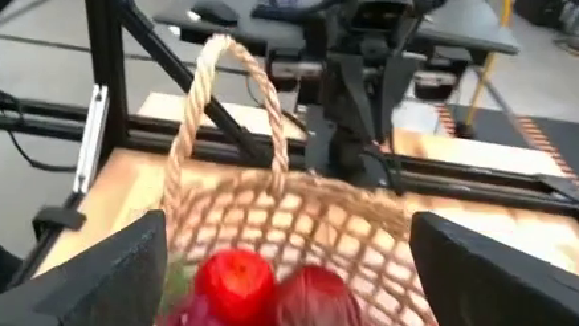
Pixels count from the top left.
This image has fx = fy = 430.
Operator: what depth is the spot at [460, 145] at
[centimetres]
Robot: 81.7 centimetres
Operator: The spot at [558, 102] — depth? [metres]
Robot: 3.179 metres
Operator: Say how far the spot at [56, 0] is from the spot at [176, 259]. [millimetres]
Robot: 3807 millimetres
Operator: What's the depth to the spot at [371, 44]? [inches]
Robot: 15.2 inches
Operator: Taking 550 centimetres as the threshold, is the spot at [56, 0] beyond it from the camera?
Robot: no
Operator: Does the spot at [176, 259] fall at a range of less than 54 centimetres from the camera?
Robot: yes
